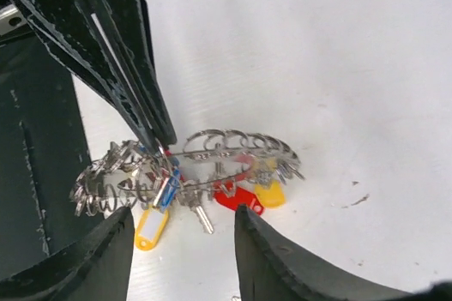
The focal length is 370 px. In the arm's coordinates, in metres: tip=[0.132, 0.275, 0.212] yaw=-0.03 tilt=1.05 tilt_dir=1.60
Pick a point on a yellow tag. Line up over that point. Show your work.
Yellow tag: pixel (152, 224)
Spot straight below the gripper: (208, 223)
Offset right in the image ~ -0.052 m
Offset up in the image ~ -0.001 m
Image right, in the arm's axes = (cos(yaw), sin(yaw)) = (cos(-0.03), sin(-0.03)) = (1.000, -0.030)
Image up, in the arm's axes = (-sin(yaw), cos(yaw)) = (0.030, 1.000)
Move = offset right * image right + offset up * image up = -0.052 * (1.000, -0.030) + (-0.001) * (0.030, 1.000) = (-0.052, 0.001) m
New position = tip + move = (0.132, 0.275) + (-0.052, 0.001) = (0.080, 0.276) m
Distance to move = sqrt((-0.052)**2 + 0.001**2) = 0.052 m
Lined up to begin with (within 0.02 m)? 0.052 >= 0.02, so no
